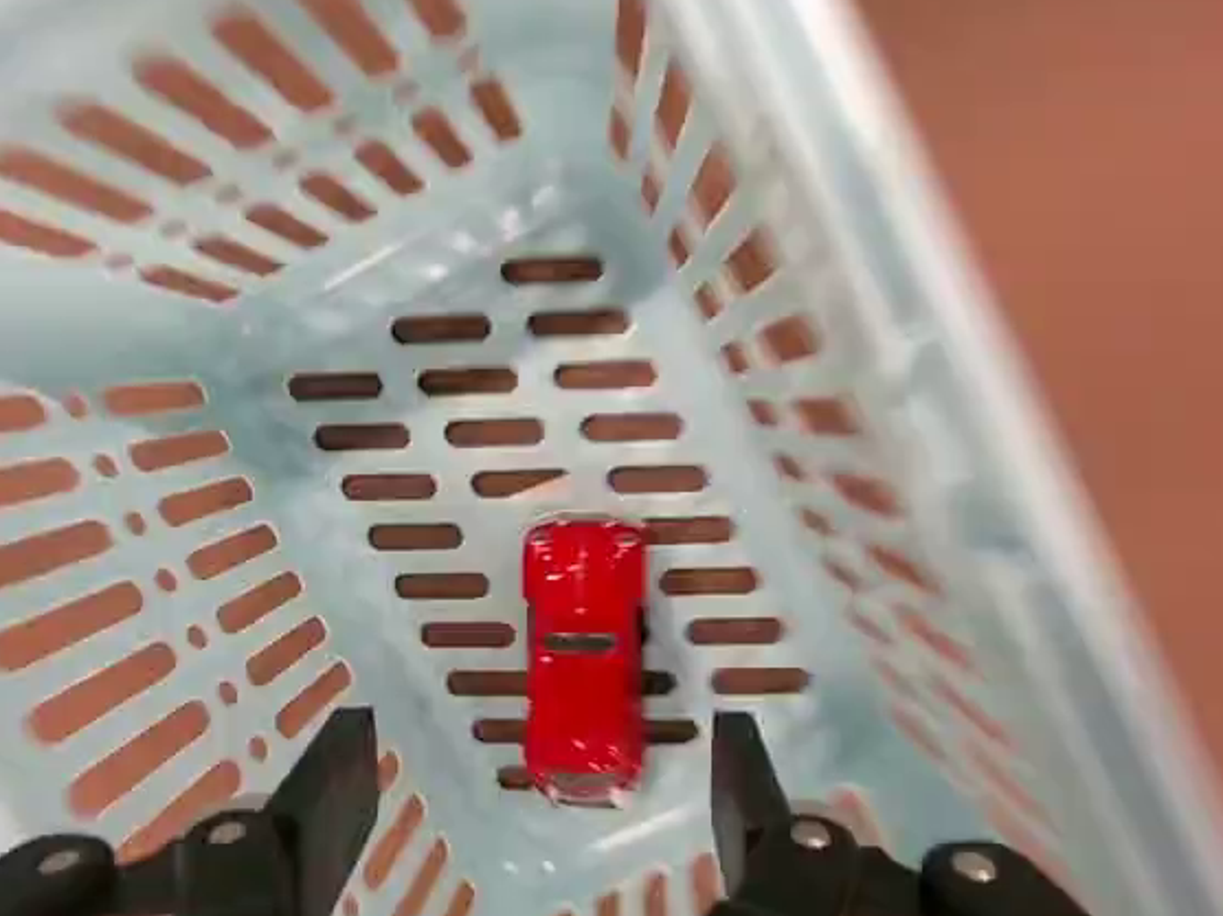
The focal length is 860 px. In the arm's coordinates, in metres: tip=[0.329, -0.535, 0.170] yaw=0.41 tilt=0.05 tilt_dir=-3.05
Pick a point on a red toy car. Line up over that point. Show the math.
Red toy car: at (585, 561)
Where the gripper would land: (598, 565)
Gap right in the picture: about -0.005 m
Gap up in the picture: about 0.002 m
Picture right, in the arm's axes = (cos(yaw), sin(yaw)) = (cos(0.41), sin(0.41)) = (0.917, 0.399)
Picture up, in the arm's axes = (-sin(yaw), cos(yaw)) = (-0.399, 0.917)
Move = gap right * picture right + gap up * picture up = -0.005 * (0.917, 0.399) + 0.002 * (-0.399, 0.917) = (-0.005, 0.000) m
Goal = tip + move = (0.329, -0.535) + (-0.005, 0.000) = (0.324, -0.535) m
Length of the move = sqrt((-0.005)^2 + 0.000^2) = 0.005 m
Already lined up (within 0.02 m)? 0.005 < 0.02, so yes
